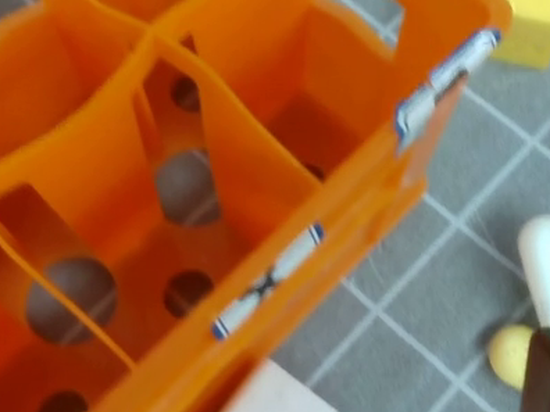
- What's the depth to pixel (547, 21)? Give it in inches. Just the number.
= 13.9
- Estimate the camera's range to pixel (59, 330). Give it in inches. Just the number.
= 13.5
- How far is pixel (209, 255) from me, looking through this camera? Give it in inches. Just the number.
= 13.9
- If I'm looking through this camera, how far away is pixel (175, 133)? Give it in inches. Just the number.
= 14.7
